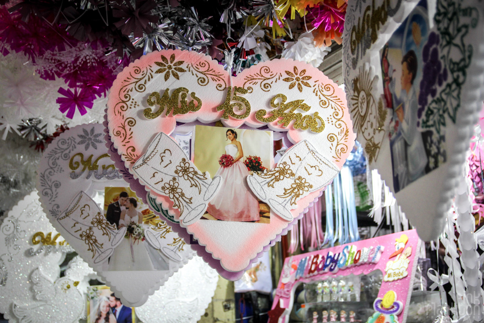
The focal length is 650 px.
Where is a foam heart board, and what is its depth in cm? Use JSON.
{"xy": [240, 112], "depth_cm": 117.2}
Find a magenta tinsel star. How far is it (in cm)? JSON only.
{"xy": [75, 101], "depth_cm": 148.7}
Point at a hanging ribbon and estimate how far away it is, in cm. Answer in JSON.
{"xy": [350, 202], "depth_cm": 178.7}
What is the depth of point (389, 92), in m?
0.90
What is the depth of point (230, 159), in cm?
116.6
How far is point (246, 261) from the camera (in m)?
1.13
